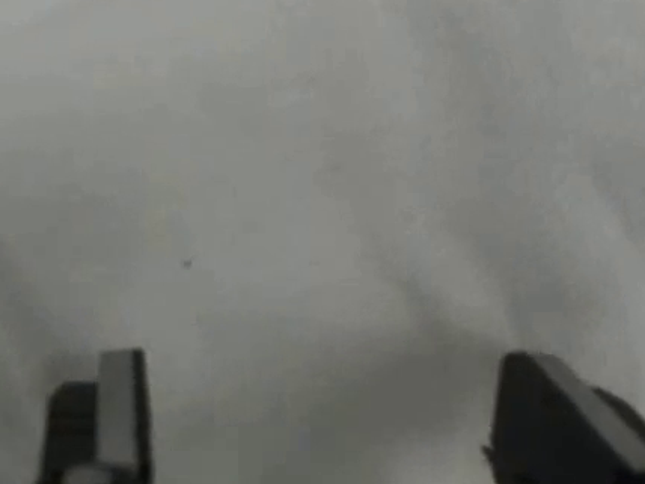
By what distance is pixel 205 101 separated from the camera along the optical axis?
187 millimetres

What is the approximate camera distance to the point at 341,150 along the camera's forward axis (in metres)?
0.191

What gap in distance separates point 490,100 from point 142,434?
86mm

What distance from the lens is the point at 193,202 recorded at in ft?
0.624

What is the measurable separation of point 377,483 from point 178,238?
0.194ft

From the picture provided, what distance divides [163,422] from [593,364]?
0.248ft

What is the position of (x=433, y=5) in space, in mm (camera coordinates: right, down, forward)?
(17, -38, 185)

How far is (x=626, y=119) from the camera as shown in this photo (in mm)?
192

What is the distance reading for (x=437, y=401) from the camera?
203mm

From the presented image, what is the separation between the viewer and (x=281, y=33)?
0.607ft

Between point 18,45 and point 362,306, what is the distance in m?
0.074

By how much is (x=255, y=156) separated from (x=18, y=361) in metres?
0.056

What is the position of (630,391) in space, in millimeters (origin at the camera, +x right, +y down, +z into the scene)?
(52, 26, 204)

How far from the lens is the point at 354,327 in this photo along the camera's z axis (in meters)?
0.198

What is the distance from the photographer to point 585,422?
15.3 centimetres

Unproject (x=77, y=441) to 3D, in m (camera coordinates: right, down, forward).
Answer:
(-0.032, 0.026, 0.140)

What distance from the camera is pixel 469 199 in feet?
0.638

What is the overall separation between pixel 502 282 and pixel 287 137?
45 millimetres
